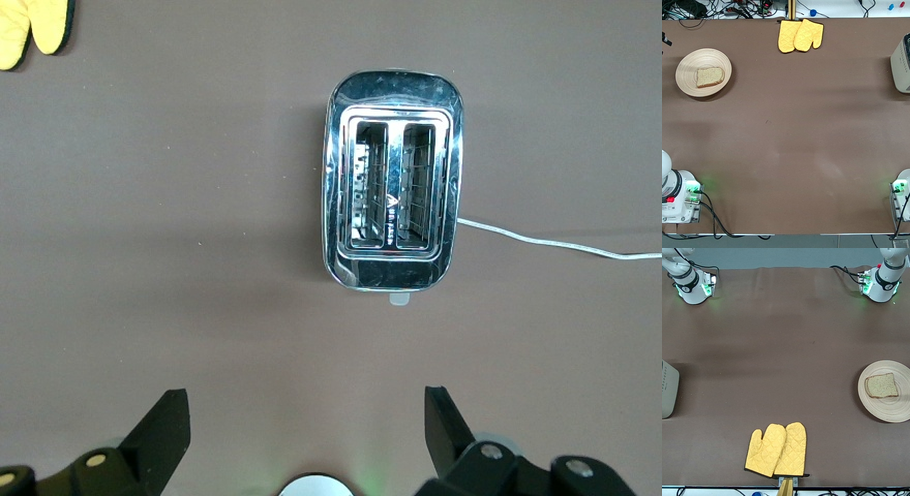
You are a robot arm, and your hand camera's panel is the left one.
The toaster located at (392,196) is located 320 millimeters from the end effector's fingertips.
